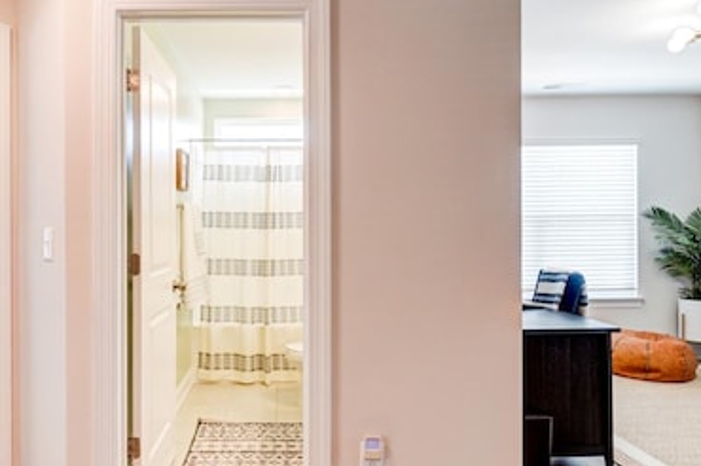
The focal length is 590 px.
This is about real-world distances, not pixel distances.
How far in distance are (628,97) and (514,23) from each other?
422cm

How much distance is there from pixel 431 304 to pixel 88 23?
1643 millimetres

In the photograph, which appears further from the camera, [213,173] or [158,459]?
[213,173]

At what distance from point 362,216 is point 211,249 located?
240 centimetres

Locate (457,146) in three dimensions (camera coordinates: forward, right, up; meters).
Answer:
(2.23, 0.38, 0.32)

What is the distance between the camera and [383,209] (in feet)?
7.25

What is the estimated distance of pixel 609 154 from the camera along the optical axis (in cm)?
592

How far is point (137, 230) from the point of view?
90.0 inches

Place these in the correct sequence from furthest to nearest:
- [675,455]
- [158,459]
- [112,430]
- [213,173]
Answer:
[213,173] → [675,455] → [158,459] → [112,430]

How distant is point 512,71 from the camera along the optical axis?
2238 millimetres

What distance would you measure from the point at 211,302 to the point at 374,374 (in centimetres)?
245

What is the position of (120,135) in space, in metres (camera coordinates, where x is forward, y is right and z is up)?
(2.12, -0.86, 0.36)

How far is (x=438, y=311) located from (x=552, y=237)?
3.99 meters

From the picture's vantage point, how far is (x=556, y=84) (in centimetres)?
538

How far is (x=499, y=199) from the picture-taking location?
2.25 metres

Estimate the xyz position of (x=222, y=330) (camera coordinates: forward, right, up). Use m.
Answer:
(4.42, -0.98, -0.74)

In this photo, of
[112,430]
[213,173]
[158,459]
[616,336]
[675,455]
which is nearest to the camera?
[112,430]

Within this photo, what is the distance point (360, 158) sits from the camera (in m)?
2.20

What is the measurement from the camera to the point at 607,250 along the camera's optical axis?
591 cm

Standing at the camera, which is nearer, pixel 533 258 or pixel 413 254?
pixel 413 254

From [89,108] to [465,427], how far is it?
5.97 ft

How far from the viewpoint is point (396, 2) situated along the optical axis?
2.21 m

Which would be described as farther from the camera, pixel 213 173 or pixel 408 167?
pixel 213 173
